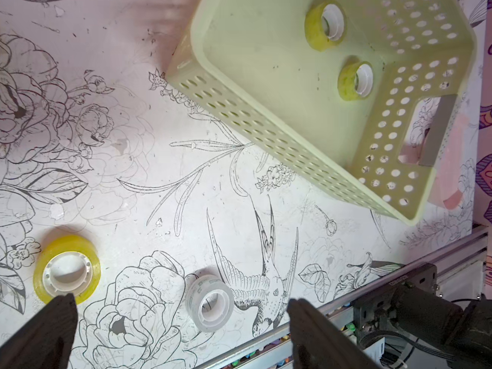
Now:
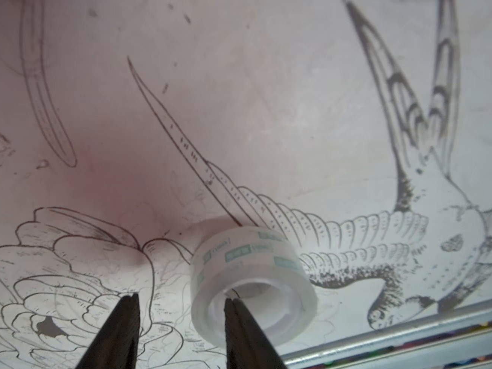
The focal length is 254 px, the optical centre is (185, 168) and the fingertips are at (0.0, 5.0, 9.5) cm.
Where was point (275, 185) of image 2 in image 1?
[232, 258]
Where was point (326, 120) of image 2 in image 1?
[247, 239]
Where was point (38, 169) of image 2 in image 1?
[165, 234]
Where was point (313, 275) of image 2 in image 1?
[237, 301]
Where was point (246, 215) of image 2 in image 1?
[222, 268]
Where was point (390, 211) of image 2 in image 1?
[261, 275]
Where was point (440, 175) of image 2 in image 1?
[272, 264]
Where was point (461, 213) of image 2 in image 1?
[277, 279]
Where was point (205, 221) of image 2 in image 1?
[209, 268]
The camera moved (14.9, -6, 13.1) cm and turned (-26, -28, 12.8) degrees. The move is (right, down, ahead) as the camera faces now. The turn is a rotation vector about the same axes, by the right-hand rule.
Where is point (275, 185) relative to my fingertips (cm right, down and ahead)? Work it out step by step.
In image 1: (232, 258)
Lens distortion: small
With the camera's turn undone = (232, 258) rotated by (26, 28, -12.8) degrees = (392, 113)
Disparity in x = 392 − 275 = 117 px
Pixels from centre = 392 − 185 = 207 px
Depth = (focal length × move right − pixels from centre × move ahead) ÷ disparity = (254 × 14.9 − 207 × 13.1) ÷ 117 = (3784.6 − 2711.7) ÷ 117 = 1072.9 ÷ 117 = 9.2 cm
Right of the camera = (x − centre x) × depth ÷ focal length = (275 − 185) × 9.2 ÷ 254 = 3.3 cm
Down from the camera = (y − centre y) × depth ÷ focal length = (185 − 168) × 9.2 ÷ 254 = 0.6 cm
From the fingertips = (right, down, depth) − fingertips = (3.3, 0.6, 9.2) − (0.0, 5.0, 9.5) = (3.3, -4.4, -0.3) cm
Would closing now pinch that exact spot? no
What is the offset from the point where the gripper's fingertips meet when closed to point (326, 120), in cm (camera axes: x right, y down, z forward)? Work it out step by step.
In image 1: (247, 239)
Lens distortion: small
With the camera's turn undone = (247, 239) rotated by (26, 28, -12.8) degrees = (416, 86)
Disparity in x = 416 − 326 = 90 px
Pixels from centre = 416 − 185 = 231 px
Depth = (focal length × move right − pixels from centre × move ahead) ÷ disparity = (254 × 14.9 − 231 × 13.1) ÷ 90 = (3784.6 − 3026.1) ÷ 90 = 758.5 ÷ 90 = 8.4 cm
Right of the camera = (x − centre x) × depth ÷ focal length = (326 − 185) × 8.4 ÷ 254 = 4.7 cm
Down from the camera = (y − centre y) × depth ÷ focal length = (120 − 168) × 8.4 ÷ 254 = -1.6 cm
From the fingertips = (right, down, depth) − fingertips = (4.7, -1.6, 8.4) − (0.0, 5.0, 9.5) = (4.7, -6.6, -1.1) cm
Would closing now pinch that exact spot? no
